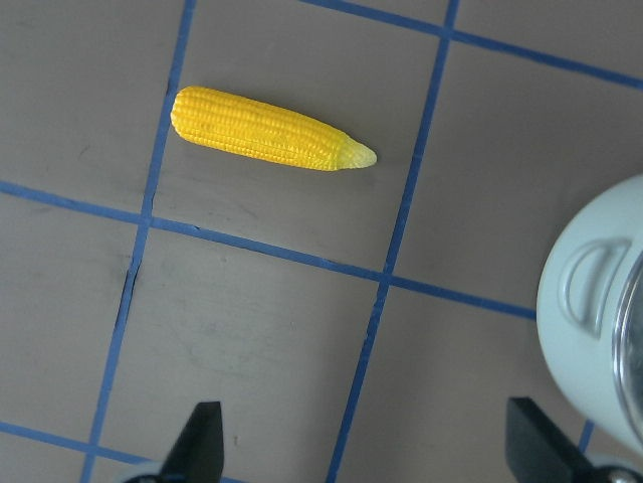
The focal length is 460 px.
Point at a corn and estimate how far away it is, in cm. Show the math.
Position in the image: (211, 118)
Edges: (173, 108), (376, 159)
Apparent size = sqrt((376 - 173)^2 + (159 - 108)^2) = 209 px
Real size ≈ 18.3 cm
Depth = focal length * real size / apparent size = 460 * 18.3 / 209 = 40.3 cm
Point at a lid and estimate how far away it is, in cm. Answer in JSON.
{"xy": [628, 334], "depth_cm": 32.8}
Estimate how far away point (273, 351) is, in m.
0.463
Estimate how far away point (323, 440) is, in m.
0.471
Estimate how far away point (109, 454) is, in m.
0.470
